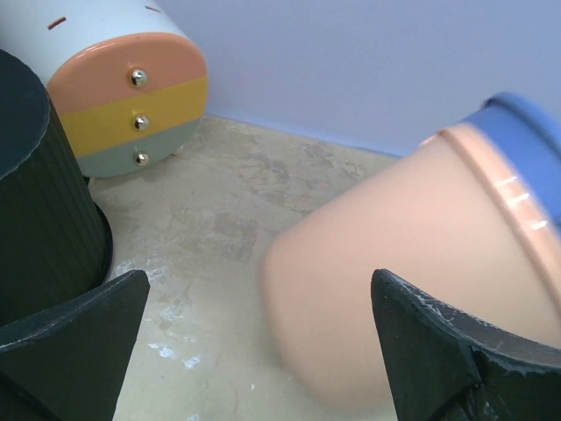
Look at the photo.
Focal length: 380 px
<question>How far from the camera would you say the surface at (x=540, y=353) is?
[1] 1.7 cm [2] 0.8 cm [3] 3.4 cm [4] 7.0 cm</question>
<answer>[4]</answer>
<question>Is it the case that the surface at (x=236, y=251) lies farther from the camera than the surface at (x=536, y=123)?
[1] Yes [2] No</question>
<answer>[1]</answer>
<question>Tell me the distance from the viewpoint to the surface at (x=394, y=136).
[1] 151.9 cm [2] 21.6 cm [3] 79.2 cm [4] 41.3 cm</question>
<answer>[3]</answer>
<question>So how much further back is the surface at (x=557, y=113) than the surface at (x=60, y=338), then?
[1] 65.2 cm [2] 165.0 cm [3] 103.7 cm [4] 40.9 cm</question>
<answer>[1]</answer>
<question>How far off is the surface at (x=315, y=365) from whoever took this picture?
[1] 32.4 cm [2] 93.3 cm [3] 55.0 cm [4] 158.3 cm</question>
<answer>[1]</answer>
